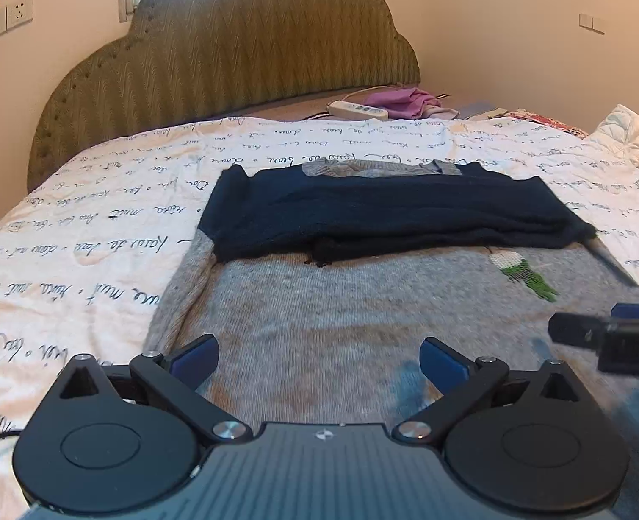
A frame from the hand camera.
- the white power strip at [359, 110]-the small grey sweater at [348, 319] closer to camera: small grey sweater
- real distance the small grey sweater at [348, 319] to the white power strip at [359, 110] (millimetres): 774
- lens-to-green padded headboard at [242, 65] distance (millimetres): 903
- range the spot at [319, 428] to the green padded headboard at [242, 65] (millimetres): 1124
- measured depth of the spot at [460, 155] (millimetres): 425
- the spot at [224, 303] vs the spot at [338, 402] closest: spot at [338, 402]
